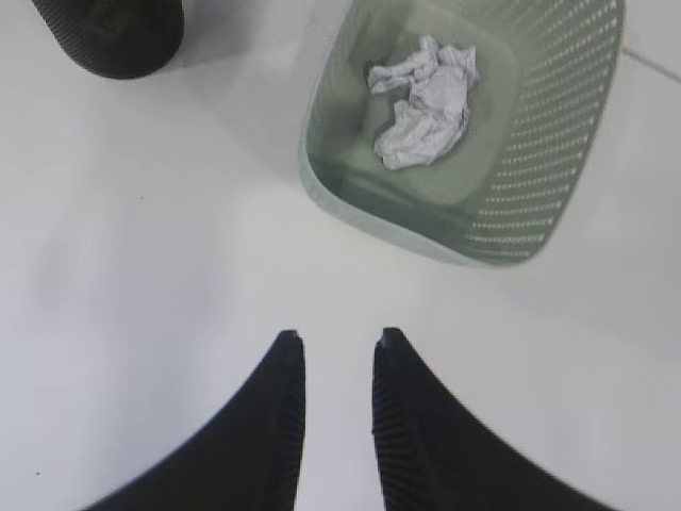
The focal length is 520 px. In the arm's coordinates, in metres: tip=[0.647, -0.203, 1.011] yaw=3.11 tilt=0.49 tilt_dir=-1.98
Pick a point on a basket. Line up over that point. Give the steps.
Basket: at (552, 182)
Spot straight below the gripper: (264, 284)
Gap right in the picture ≈ 0.163 m
Gap up in the picture ≈ 0.061 m
Picture right, in the arm's axes = (cos(yaw), sin(yaw)) = (cos(3.11), sin(3.11)) = (-1.000, 0.032)
Picture up, in the arm's axes = (-sin(yaw), cos(yaw)) = (-0.032, -1.000)
Move = gap right · picture right + gap up · picture up = 0.163 · (-1.000, 0.032) + 0.061 · (-0.032, -1.000) = (-0.165, -0.056) m
Target = tip + move = (0.647, -0.203) + (-0.165, -0.056) = (0.482, -0.259) m
Length of the move = √((-0.165)² + (-0.056)²) = 0.174 m
Lined up already (within 0.02 m)? 0.174 ≥ 0.02, so no
